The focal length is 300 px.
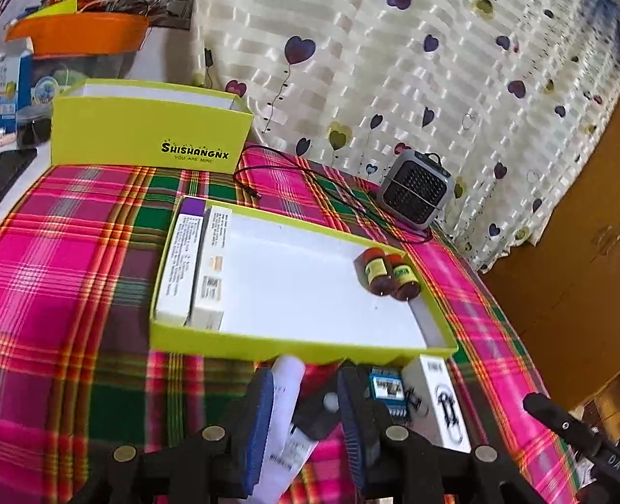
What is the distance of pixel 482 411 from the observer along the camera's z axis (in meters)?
0.259

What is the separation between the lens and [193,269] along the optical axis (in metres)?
0.200

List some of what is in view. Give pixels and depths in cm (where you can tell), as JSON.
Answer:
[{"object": "white tube", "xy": [284, 424], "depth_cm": 15.6}, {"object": "yellow-green tray", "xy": [301, 346], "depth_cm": 19.9}, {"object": "plaid tablecloth", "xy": [43, 297]}]

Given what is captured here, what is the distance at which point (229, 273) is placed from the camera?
10.23 inches

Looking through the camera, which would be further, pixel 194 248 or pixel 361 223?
pixel 361 223

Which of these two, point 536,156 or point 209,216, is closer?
point 209,216

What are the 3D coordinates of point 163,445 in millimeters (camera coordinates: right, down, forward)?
(-88, 110, 132)

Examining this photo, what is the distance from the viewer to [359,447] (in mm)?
67

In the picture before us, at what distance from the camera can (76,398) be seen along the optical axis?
4.93 inches

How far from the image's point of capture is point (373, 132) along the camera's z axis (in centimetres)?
74.0

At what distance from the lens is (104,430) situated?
0.121 meters

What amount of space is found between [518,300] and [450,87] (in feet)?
2.872

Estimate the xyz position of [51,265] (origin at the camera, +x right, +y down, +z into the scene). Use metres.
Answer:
(-0.219, 0.001, 0.183)

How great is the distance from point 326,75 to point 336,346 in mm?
564

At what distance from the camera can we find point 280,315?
24.9 cm

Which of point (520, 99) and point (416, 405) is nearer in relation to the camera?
point (416, 405)

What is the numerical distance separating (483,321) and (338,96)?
59.0cm

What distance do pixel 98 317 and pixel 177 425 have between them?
99 mm
